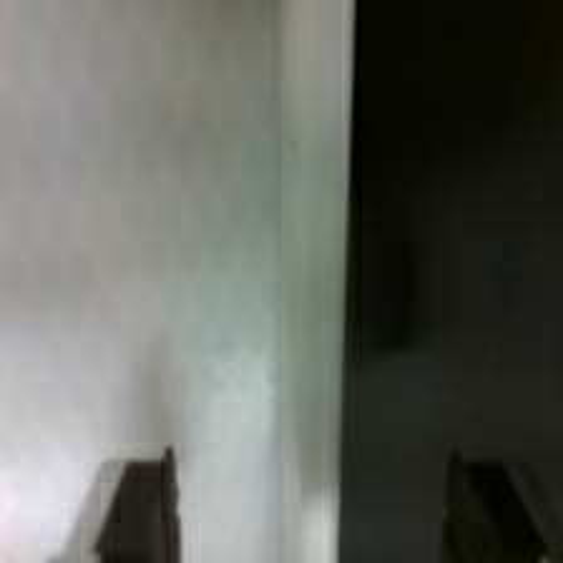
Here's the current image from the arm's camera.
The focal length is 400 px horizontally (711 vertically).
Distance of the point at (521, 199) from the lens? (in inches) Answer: 4.1in.
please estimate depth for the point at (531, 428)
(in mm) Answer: 120mm.
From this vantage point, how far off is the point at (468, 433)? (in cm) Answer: 11.8cm.
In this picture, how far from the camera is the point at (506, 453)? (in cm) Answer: 12.1cm.
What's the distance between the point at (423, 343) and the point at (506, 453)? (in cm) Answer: 3.7cm.
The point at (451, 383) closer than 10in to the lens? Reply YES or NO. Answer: YES.
